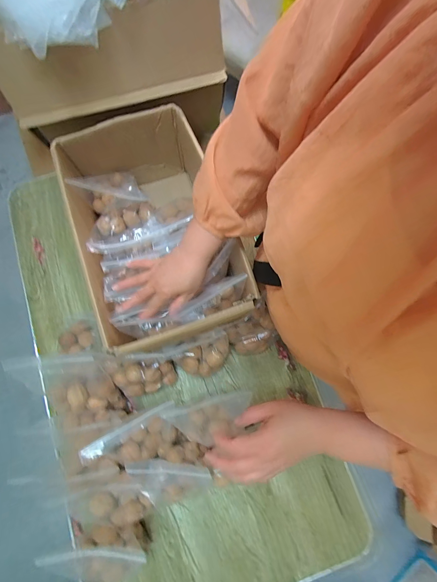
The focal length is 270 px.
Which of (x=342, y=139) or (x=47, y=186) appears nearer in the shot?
(x=342, y=139)

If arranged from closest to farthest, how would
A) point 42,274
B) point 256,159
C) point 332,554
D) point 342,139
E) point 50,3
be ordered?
point 342,139
point 256,159
point 50,3
point 332,554
point 42,274

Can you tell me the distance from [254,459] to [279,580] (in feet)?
1.150

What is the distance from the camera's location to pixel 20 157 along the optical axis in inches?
54.68

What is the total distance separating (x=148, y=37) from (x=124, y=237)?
32.7 cm

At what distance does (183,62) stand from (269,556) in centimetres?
91.2

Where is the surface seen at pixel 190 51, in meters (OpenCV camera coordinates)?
(-0.050, -0.428, 0.481)

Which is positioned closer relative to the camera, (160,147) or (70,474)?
(70,474)

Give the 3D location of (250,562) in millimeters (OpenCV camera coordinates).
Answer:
(57, 490, 487)

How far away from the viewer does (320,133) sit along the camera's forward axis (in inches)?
7.91

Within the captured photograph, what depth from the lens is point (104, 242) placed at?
19.00 inches

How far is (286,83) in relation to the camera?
0.262m

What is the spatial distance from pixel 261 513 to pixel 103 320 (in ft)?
1.519

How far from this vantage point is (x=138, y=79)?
48.0cm

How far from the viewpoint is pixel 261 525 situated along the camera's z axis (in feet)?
1.668

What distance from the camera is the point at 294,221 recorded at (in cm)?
23.5

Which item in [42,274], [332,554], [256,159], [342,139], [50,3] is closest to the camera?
[342,139]

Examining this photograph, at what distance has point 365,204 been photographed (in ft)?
0.596

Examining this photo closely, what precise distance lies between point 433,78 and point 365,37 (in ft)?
0.186

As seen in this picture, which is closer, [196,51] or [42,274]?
[196,51]

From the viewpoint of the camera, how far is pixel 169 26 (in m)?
0.444

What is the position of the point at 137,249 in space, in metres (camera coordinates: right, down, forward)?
(-0.151, -0.077, 0.502)

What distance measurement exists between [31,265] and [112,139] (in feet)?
1.096
